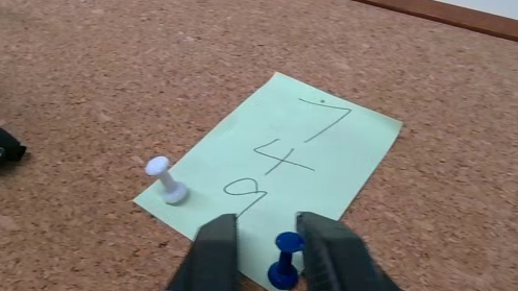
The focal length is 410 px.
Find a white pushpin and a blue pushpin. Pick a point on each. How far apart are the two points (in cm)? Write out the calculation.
White pushpin: pixel (167, 179), depth ≈ 11.3 cm
Blue pushpin: pixel (286, 258), depth ≈ 9.6 cm
Offset in the image plane ≈ 3.6 cm
Depth offset = 11.3 − 9.6 = 1.7 cm
Straight-line distance = √(offset in the image plane² + depth offset²) = √(3.6² + 1.7²) = 4.0 cm
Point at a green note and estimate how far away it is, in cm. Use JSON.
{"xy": [289, 170], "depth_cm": 12.5}
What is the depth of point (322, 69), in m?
0.163
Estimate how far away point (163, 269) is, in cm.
10.2
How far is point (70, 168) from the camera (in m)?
0.125
